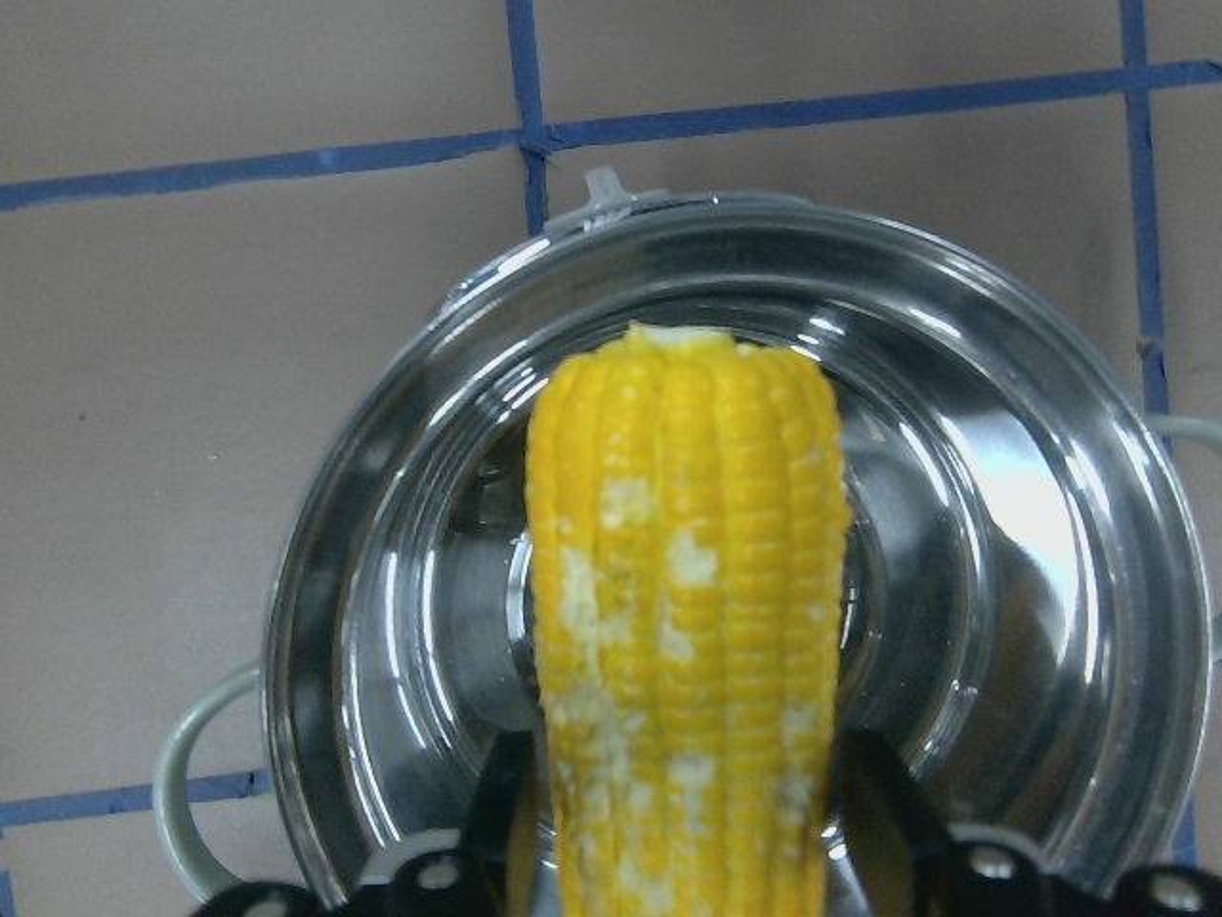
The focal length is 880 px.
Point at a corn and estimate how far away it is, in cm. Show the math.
Pixel: (690, 511)
Endpoints: (537, 621), (837, 621)
Size in the image = 837 - 537 = 300 px
True size ≈ 5.1 cm
Distance = focal length × true size / size in the image = 880 × 5.1 / 300 = 15.0 cm
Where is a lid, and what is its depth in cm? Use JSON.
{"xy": [1003, 660], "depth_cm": 28.0}
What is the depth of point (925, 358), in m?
0.244
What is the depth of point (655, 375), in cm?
14.8
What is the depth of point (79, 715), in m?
0.345
